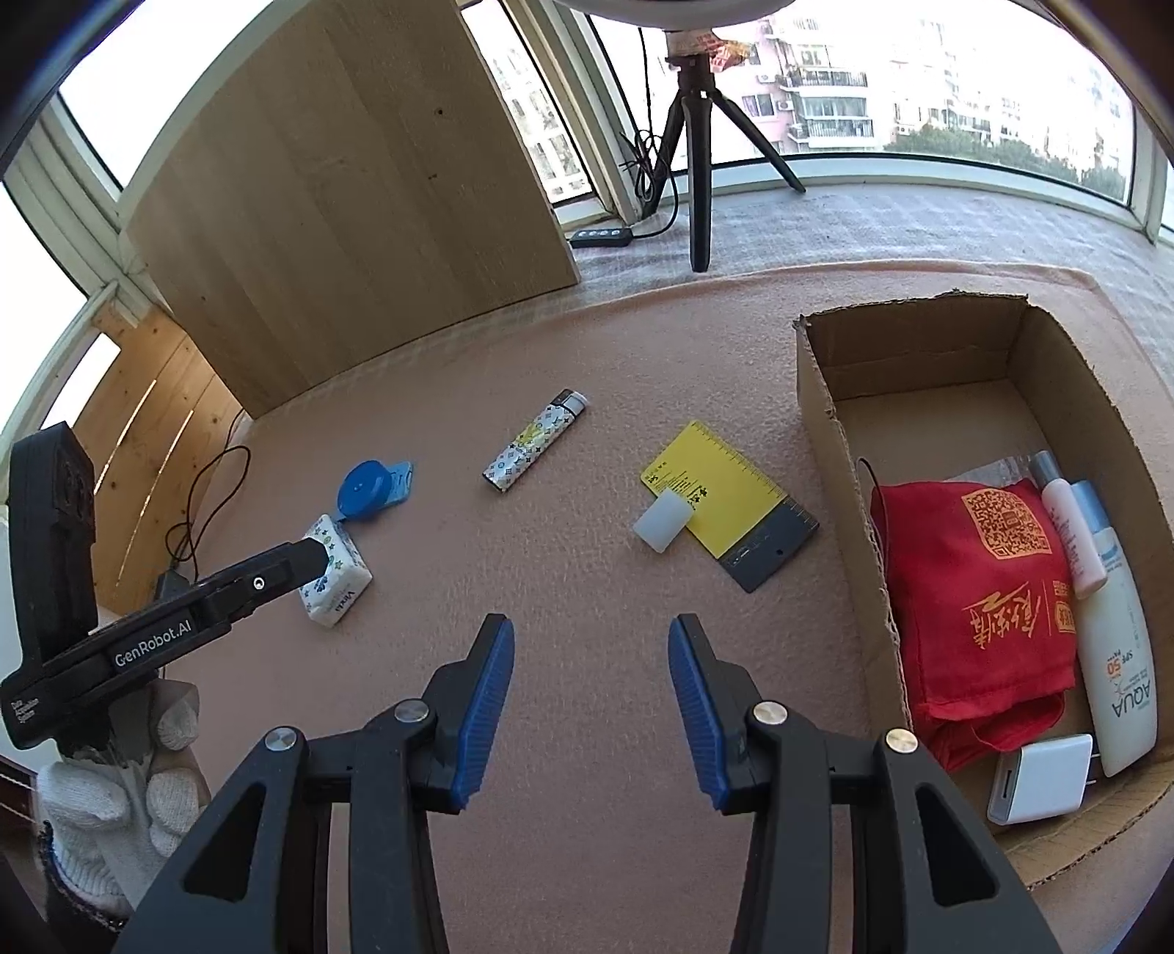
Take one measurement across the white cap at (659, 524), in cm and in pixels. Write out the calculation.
Actual size ≈ 2.9 cm
Opposite edges: (645, 542), (682, 497)
Apparent size = √((682 - 645)² + (542 - 497)²) = 58 px
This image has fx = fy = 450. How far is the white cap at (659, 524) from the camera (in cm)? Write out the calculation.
Depth = focal length × actual size / apparent size = 450 × 2.9 / 58 = 22.5 cm
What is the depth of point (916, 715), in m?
0.11
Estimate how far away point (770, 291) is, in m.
0.29
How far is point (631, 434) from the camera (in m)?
0.27
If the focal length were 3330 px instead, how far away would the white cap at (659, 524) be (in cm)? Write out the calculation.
Depth = focal length × actual size / apparent size = 3330 × 2.9 / 58 = 166.5 cm
